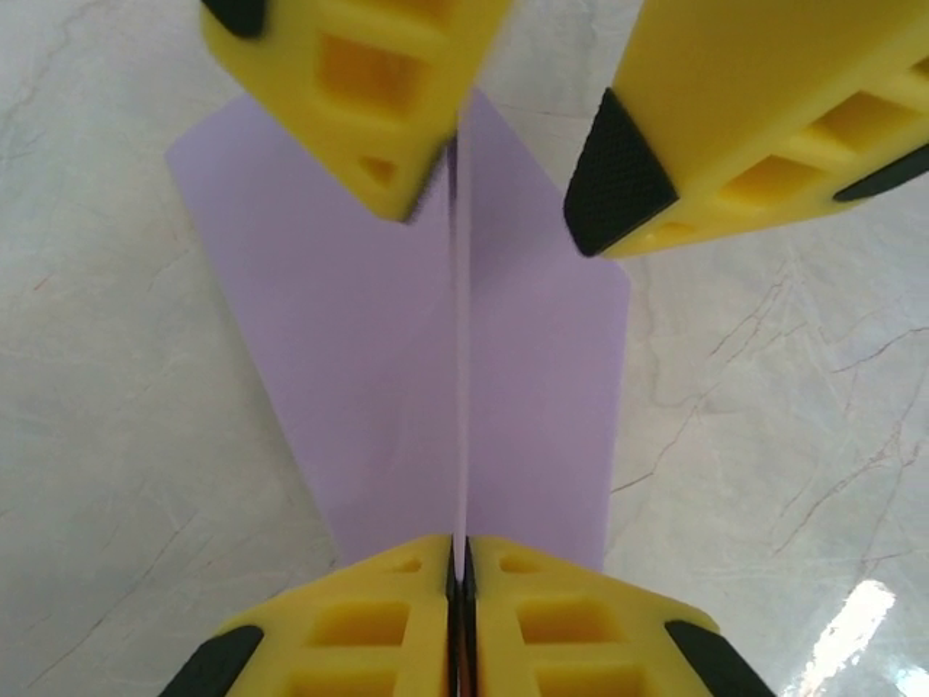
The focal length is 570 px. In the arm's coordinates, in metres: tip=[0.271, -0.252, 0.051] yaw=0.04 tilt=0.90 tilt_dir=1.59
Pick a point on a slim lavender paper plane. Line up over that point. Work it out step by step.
Slim lavender paper plane: pixel (365, 350)
Spot straight below the gripper: (454, 580)
Gap right in the image ≈ -0.023 m
Gap up in the image ≈ 0.054 m
Image right, in the arm's axes = (cos(yaw), sin(yaw)) = (cos(0.04), sin(0.04)) = (0.999, 0.040)
Image up, in the arm's axes = (-sin(yaw), cos(yaw)) = (-0.040, 0.999)
Move = gap right × image right + gap up × image up = -0.023 × (0.999, 0.040) + 0.054 × (-0.040, 0.999) = (-0.025, 0.053) m
New position = tip + move = (0.271, -0.252) + (-0.025, 0.053) = (0.246, -0.199) m
Distance to move = √((-0.025)² + 0.053²) = 0.059 m
Lined up to begin with (within 0.02 m)? 0.059 ≥ 0.02, so no
